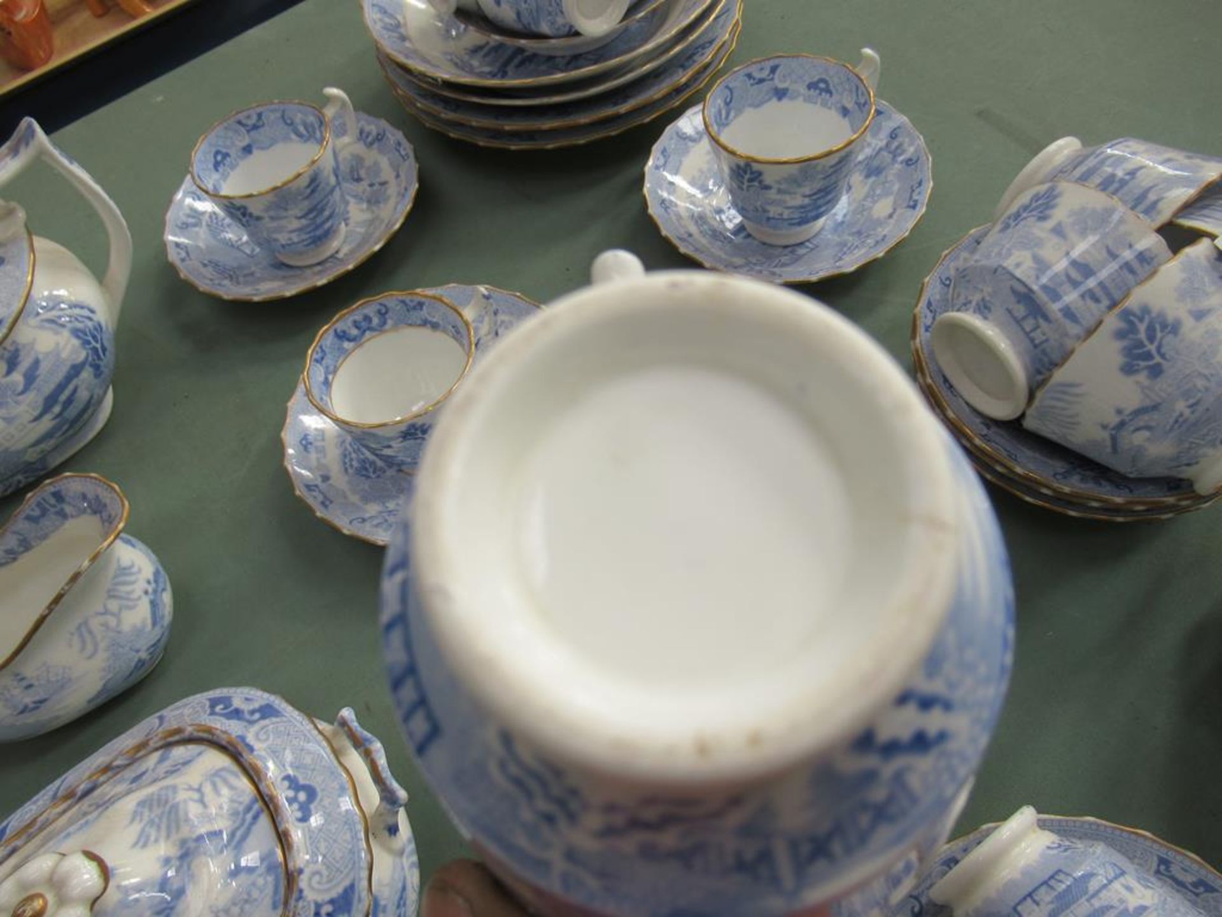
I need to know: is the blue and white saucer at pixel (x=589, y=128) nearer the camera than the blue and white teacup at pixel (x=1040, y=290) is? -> no
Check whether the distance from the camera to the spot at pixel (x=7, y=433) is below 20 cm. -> no
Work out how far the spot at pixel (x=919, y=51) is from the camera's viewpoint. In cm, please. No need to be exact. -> 61 cm
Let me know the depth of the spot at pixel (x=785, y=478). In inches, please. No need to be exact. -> 12 in
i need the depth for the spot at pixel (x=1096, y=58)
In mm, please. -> 587 mm
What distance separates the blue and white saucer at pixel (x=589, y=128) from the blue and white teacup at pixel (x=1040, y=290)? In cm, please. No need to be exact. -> 23 cm
